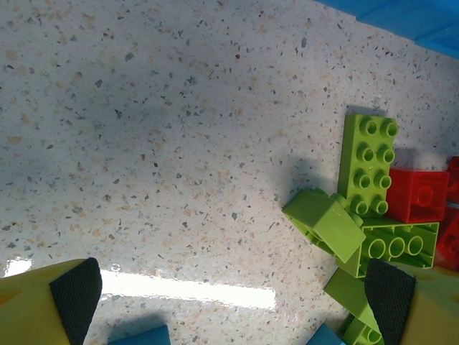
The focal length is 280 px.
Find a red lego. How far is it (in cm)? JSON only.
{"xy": [417, 193], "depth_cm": 17.1}
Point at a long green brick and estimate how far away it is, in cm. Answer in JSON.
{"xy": [392, 241], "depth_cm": 16.9}
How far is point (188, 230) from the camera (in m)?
0.150
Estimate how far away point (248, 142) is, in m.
0.154
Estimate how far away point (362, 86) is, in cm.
17.4
